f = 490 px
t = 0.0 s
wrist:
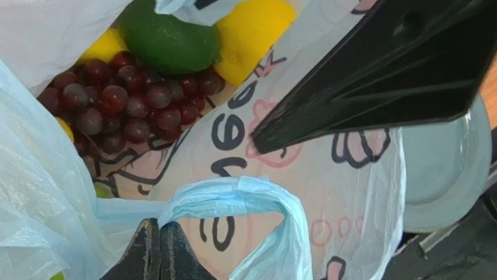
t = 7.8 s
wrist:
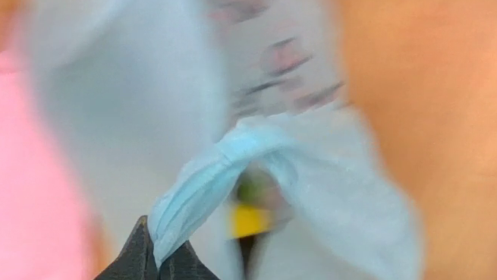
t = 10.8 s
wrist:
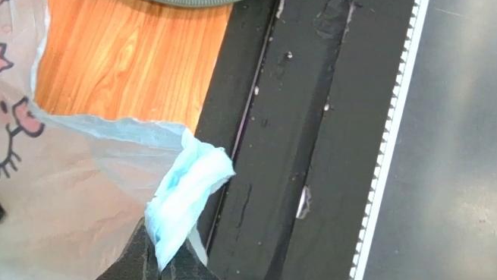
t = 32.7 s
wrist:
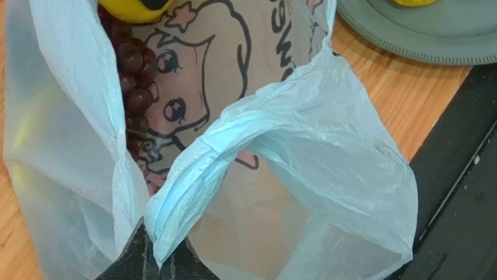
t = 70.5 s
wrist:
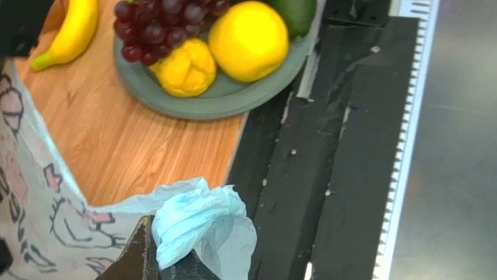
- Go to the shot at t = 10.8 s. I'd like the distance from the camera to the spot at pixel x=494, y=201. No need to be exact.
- 46 cm
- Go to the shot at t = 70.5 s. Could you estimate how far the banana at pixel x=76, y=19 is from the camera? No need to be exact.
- 57 cm
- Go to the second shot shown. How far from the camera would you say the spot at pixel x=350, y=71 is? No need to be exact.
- 43 cm
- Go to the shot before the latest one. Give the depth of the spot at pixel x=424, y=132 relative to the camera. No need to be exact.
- 43 cm
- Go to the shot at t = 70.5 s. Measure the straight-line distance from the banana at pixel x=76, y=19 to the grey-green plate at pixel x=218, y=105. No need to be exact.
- 21 cm
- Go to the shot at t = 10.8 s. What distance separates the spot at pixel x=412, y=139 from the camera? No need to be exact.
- 46 cm
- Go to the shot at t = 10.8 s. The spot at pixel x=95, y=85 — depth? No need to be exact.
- 40 cm
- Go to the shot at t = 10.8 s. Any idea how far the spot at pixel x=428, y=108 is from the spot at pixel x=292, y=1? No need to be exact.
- 15 cm
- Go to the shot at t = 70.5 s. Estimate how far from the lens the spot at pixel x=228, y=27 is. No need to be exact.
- 49 cm
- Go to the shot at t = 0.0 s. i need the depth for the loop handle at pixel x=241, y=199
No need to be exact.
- 15 cm
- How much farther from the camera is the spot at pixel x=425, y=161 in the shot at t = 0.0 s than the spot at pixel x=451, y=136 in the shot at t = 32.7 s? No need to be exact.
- 11 cm
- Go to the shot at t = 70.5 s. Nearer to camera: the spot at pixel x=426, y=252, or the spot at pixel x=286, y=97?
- The spot at pixel x=426, y=252
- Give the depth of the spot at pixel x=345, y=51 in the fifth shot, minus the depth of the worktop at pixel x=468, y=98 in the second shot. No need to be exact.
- 16 cm
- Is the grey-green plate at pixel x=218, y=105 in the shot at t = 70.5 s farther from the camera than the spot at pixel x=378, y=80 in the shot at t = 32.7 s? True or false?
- True
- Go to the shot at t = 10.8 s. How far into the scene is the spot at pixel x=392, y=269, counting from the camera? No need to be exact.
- 43 cm
